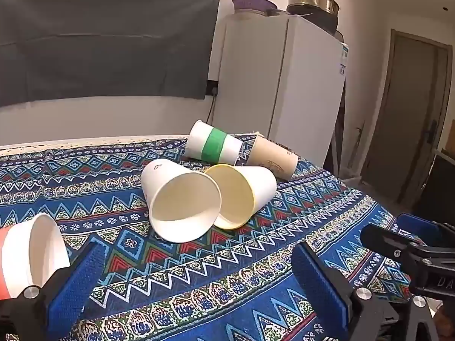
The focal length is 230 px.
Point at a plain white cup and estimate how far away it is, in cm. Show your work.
Position in the image: (183, 199)
Edge pixels: (147, 206), (219, 190)
Size in the image = √((219 - 147)² + (206 - 190)²) = 74 px
Physical size ≈ 7.2 cm
Depth = focal length · physical size / size in the image = 230 · 7.2 / 74 = 22.4 cm
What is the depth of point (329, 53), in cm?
84.1
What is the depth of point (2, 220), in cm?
20.0
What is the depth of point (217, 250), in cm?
22.9
